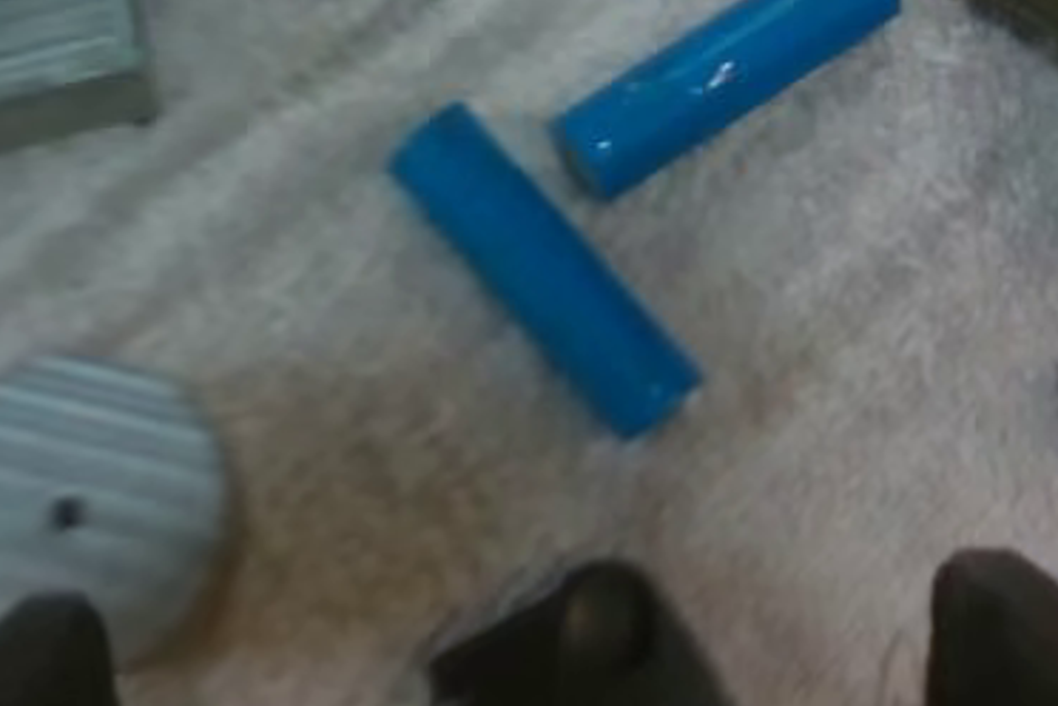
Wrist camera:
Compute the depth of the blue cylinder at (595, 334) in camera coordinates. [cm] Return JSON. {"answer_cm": 29.2}
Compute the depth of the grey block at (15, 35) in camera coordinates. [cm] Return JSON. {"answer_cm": 29.0}
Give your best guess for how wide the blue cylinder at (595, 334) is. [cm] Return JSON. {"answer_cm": 1.8}
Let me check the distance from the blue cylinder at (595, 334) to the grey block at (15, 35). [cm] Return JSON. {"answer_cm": 11.0}
